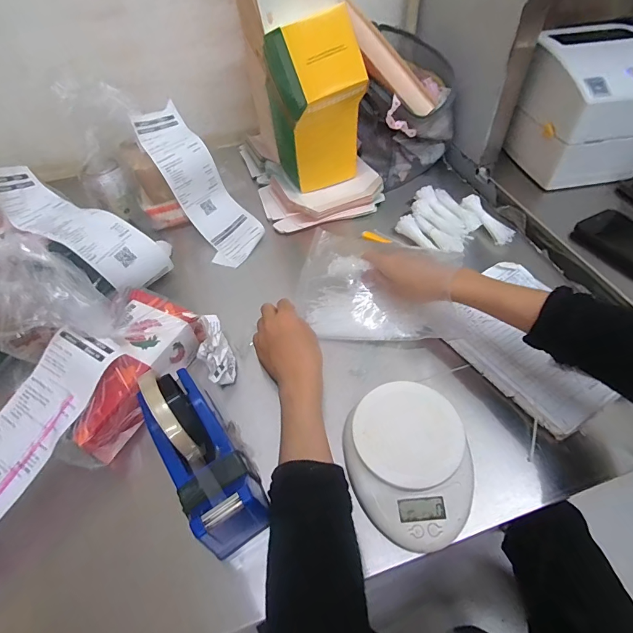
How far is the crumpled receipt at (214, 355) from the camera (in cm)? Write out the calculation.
Endpoints: (200, 316), (230, 385)
Physical size ≈ 8.7 cm
Size in the image = √((230 − 200)² + (385 − 316)²) = 75 px
Focal length ≈ 380 px
Depth = focal length × physical size / size in the image = 380 × 8.7 / 75 = 44.1 cm
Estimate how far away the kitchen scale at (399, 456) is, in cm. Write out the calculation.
Endpoints: (407, 381), (408, 551)
Physical size ≈ 16.4 cm
Size in the image = √((408 − 407)² + (551 − 381)²) = 170 px
Depth = focal length × physical size / size in the image = 380 × 16.4 / 170 = 36.7 cm
